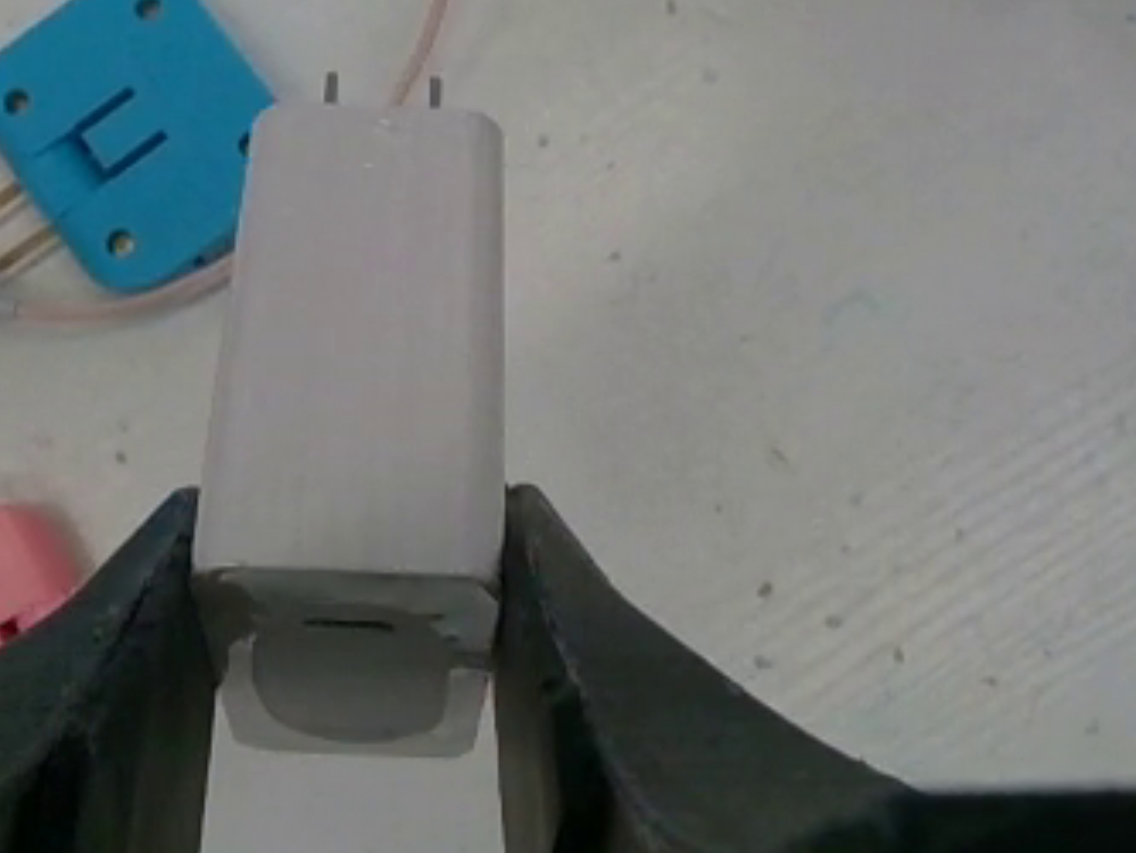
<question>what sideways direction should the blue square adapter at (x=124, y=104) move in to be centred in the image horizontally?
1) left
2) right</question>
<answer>2</answer>
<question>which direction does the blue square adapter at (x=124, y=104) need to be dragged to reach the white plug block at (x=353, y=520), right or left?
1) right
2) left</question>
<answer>1</answer>
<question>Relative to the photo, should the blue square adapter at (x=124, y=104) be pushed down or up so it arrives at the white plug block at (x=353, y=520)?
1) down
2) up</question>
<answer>1</answer>
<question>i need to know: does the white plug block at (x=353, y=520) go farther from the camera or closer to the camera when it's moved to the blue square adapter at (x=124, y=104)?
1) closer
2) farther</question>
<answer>2</answer>
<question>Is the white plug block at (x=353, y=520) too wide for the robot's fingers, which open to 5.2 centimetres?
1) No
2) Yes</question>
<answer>1</answer>
